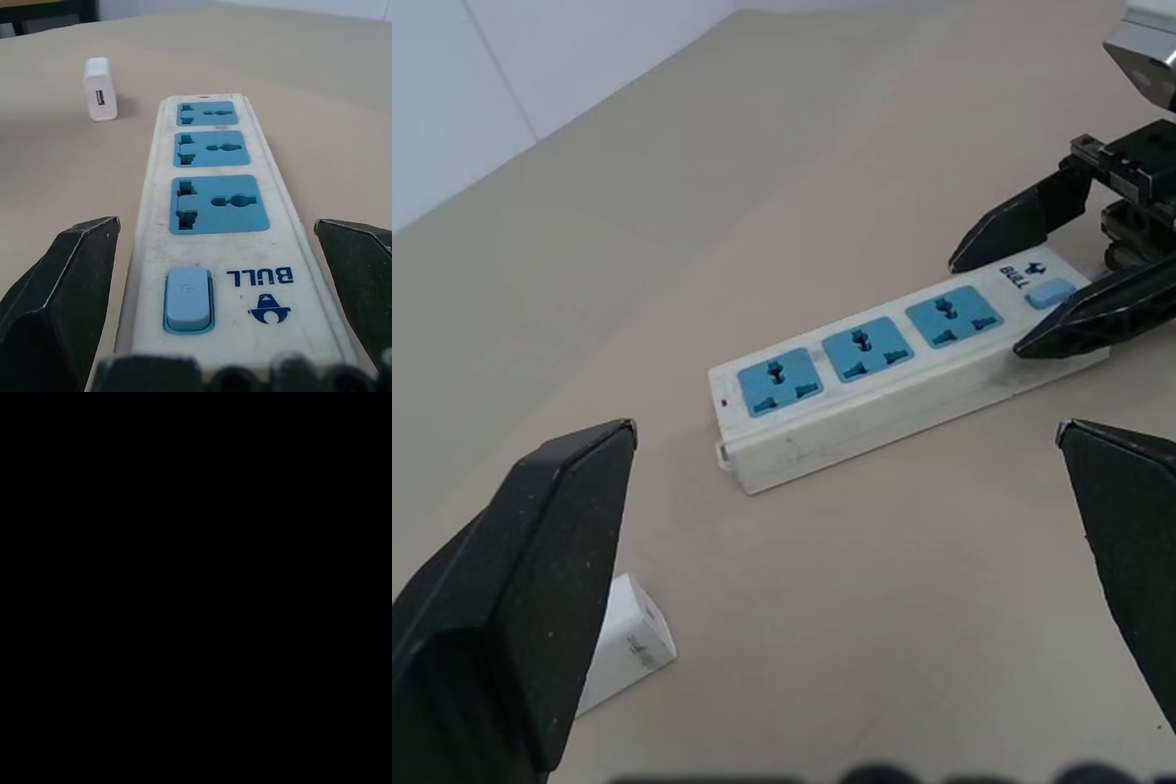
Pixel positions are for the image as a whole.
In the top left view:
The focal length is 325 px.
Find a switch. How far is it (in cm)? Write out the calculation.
Position in the image: (186, 301)
Edges: (187, 267), (189, 331)
Size in pixels = √((189 - 187)² + (331 - 267)²) = 64 px
Physical size ≈ 1.7 cm
Depth = focal length · physical size / size in pixels = 325 · 1.7 / 64 = 8.6 cm
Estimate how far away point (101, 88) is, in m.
0.240
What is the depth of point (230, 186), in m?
0.122
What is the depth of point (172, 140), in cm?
15.3
